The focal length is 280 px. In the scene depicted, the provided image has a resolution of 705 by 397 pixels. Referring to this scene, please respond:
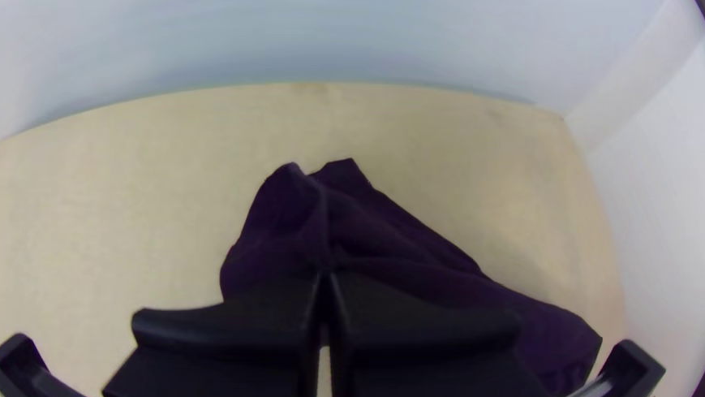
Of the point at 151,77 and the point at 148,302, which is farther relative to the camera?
the point at 151,77

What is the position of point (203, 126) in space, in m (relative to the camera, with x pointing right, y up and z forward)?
(-0.165, 0.082, 0.273)

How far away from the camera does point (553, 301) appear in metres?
0.301

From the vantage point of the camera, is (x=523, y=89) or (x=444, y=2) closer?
(x=444, y=2)

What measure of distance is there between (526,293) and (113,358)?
0.465 m

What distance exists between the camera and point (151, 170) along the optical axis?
0.779 ft

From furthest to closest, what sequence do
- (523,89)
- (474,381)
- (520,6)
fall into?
(523,89) → (520,6) → (474,381)

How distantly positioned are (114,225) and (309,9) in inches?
12.59

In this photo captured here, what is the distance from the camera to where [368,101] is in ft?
1.145

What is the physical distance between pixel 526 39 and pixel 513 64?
67 mm

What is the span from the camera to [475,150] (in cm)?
36.6

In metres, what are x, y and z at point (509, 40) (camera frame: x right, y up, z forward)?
(0.281, 0.270, 0.373)

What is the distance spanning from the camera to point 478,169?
0.352m

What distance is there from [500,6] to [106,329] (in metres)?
0.630

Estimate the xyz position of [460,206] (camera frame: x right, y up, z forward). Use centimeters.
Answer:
(12.9, -1.0, 31.8)

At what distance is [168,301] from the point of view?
0.644 feet

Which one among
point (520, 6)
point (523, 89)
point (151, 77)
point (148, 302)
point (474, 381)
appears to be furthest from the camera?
point (523, 89)

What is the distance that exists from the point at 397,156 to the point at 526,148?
0.264 metres

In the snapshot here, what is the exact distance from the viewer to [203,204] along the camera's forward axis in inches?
9.48

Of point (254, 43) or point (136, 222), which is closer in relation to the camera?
point (136, 222)

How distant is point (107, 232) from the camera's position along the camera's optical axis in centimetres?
19.8

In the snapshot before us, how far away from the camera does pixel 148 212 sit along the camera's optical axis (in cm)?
22.0

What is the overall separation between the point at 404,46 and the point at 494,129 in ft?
0.626
